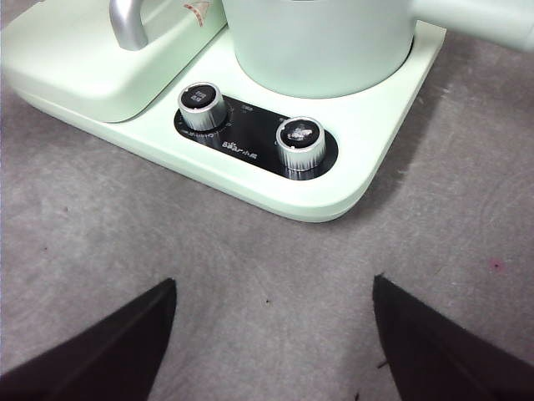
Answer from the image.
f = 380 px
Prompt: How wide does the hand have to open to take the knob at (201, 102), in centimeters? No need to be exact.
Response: 3 cm.

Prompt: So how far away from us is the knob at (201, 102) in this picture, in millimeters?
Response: 281 mm.

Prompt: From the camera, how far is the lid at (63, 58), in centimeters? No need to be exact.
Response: 31 cm.

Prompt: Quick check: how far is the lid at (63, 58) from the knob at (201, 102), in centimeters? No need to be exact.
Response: 13 cm.

